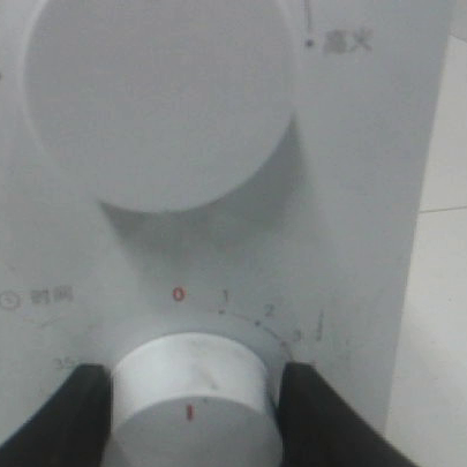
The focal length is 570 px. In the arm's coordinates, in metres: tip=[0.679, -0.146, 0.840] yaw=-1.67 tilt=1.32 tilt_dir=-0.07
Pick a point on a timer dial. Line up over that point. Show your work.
Timer dial: at (187, 378)
Going straight down, the gripper lands at: (189, 404)
Error right in the image ≈ 0.001 m
Error up in the image ≈ -0.006 m, ignoring height (the point only appears above the landing spot because of the viewpoint)
Image right, in the arm's axes = (cos(yaw), sin(yaw)) = (cos(-1.67), sin(-1.67)) = (-0.099, -0.995)
Image up, in the arm's axes = (-sin(yaw), cos(yaw)) = (0.995, -0.099)
Move = error right * image right + error up * image up = 0.001 * (-0.099, -0.995) + (-0.006) * (0.995, -0.099) = (-0.006, 0.000) m
Target = tip + move = (0.679, -0.146) + (-0.006, 0.000) = (0.673, -0.146) m
Distance to move = sqrt((-0.006)^2 + 0.000^2) = 0.006 m
Already lined up (within 0.02 m)? 0.006 < 0.02, so yes
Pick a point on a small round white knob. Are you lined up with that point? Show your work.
Small round white knob: at (187, 421)
Going straight down, the gripper lands at: (189, 404)
Error right in the image ≈ 0.000 m
Error up in the image ≈ -0.010 m
Image right, in the arm's axes = (cos(yaw), sin(yaw)) = (cos(-1.67), sin(-1.67)) = (-0.099, -0.995)
Image up, in the arm's axes = (-sin(yaw), cos(yaw)) = (0.995, -0.099)
Move = error right * image right + error up * image up = 0.000 * (-0.099, -0.995) + (-0.010) * (0.995, -0.099) = (-0.010, 0.001) m
Target = tip + move = (0.679, -0.146) + (-0.010, 0.001) = (0.669, -0.145) m
Distance to move = sqrt((-0.010)^2 + 0.001^2) = 0.010 m
Lined up (within 0.02 m)? 0.010 < 0.02, so yes
